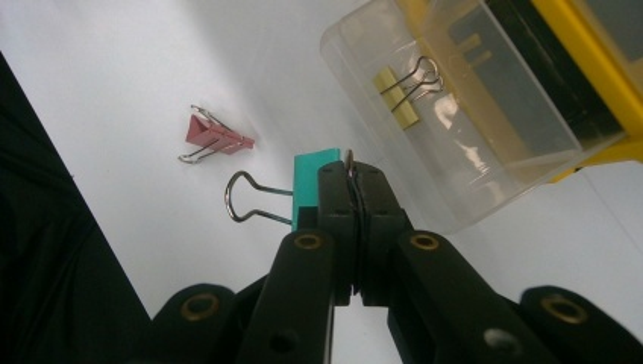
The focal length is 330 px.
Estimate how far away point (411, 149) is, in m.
0.16
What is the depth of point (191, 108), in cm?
26.9
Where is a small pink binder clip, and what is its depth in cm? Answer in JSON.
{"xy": [211, 135], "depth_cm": 22.4}
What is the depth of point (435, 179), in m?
0.26
